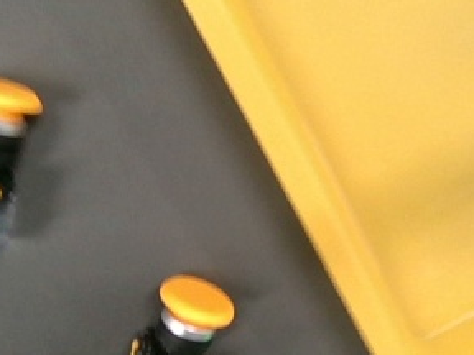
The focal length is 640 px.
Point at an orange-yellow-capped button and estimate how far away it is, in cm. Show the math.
Location: (199, 303)
Edge pixels: (161, 285), (231, 320)
Span in the image = √((231 − 161)² + (320 − 285)²) = 78 px
True span ≈ 3.9 cm
Distance from the camera = focal length × true span / span in the image = 640 × 3.9 / 78 = 32.0 cm
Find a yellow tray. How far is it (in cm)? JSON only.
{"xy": [460, 35], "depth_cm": 30.1}
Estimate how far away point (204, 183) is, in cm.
31.9
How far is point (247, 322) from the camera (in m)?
0.345
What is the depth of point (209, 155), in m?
0.315
